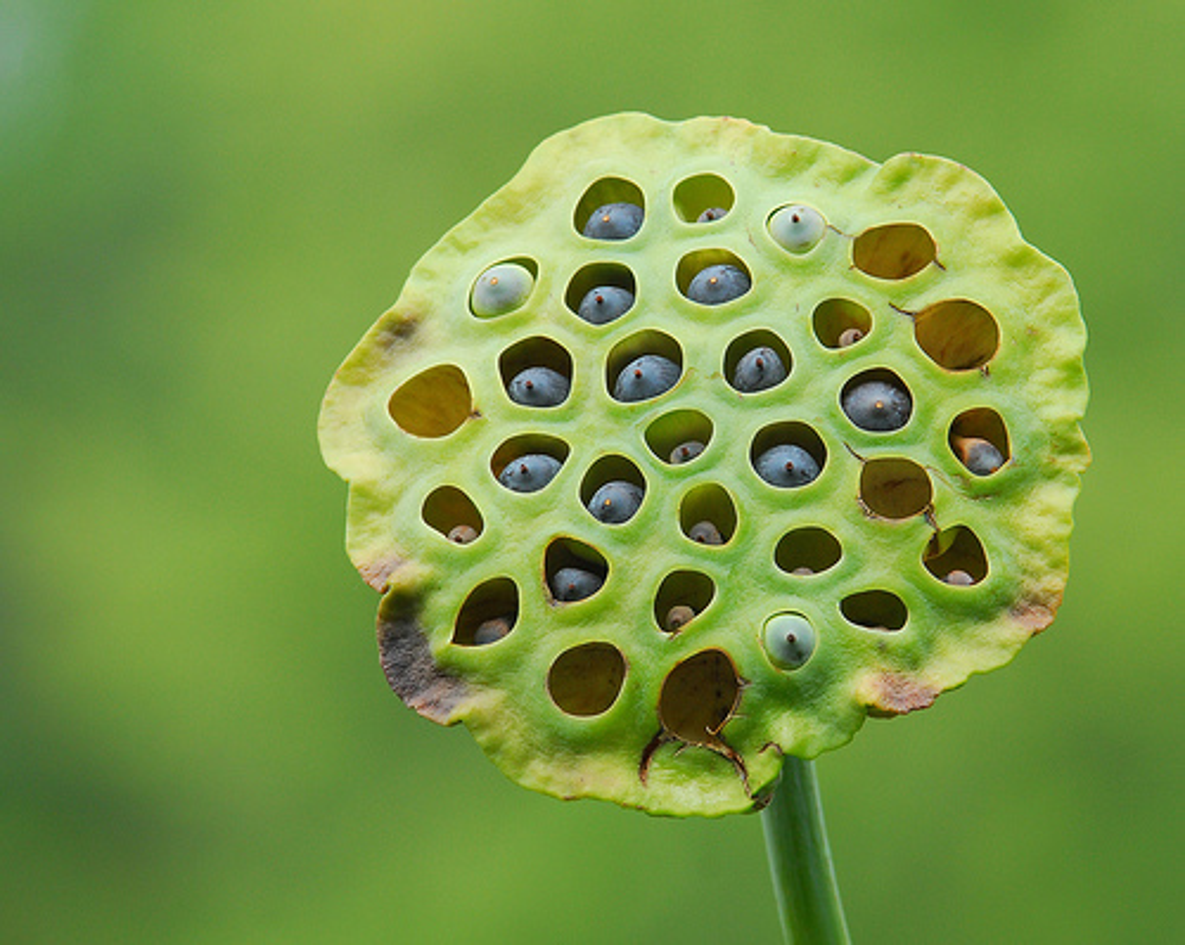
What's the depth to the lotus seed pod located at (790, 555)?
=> 26.8 centimeters
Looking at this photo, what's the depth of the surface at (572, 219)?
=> 28.6 centimeters
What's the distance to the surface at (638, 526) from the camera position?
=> 26.5 centimeters
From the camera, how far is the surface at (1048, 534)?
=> 26.4 centimeters
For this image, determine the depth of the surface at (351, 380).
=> 28.5 centimeters
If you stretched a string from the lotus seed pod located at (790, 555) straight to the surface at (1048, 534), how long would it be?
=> 3.4 centimeters
